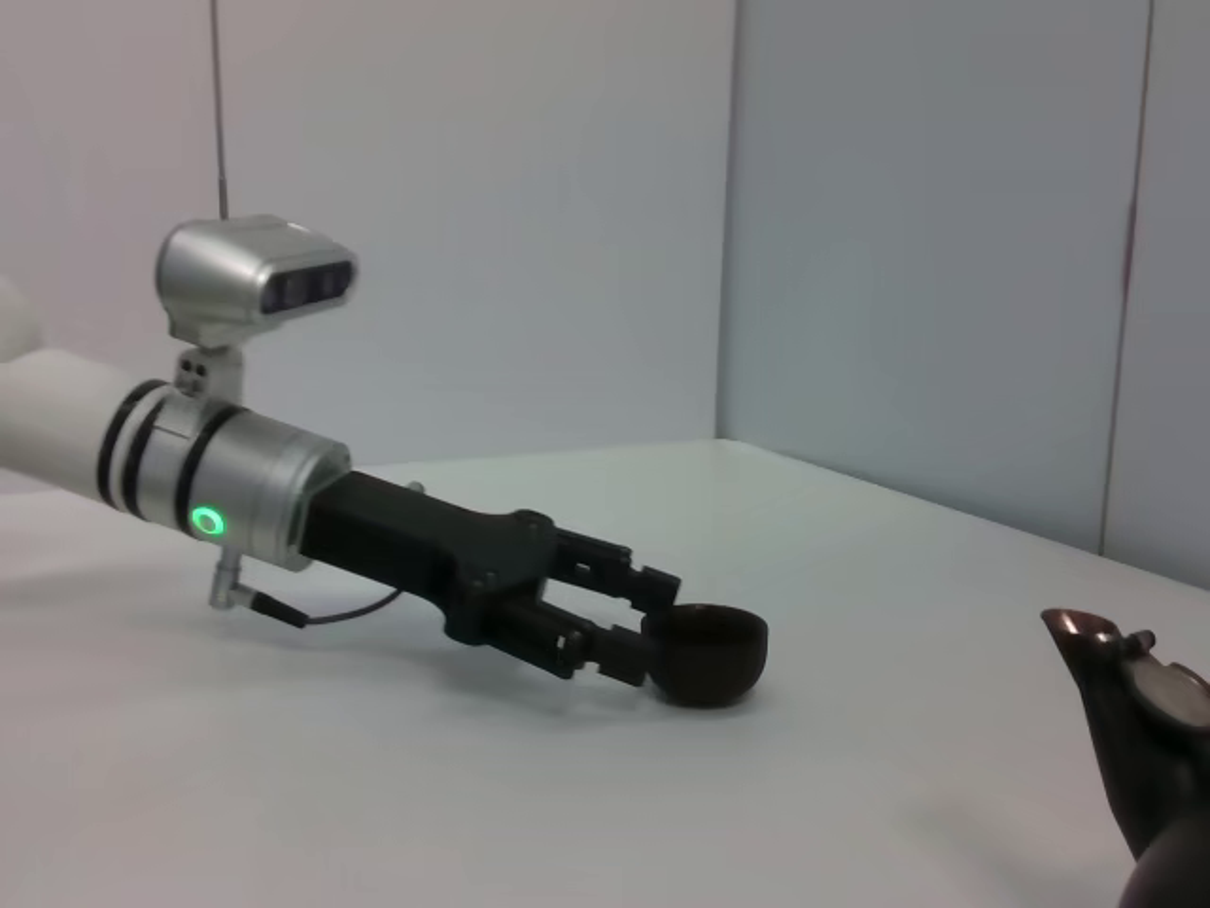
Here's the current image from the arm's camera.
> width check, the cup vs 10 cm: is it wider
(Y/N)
N
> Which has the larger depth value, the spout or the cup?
The cup
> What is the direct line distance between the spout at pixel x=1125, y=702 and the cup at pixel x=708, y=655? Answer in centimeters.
18.4 cm
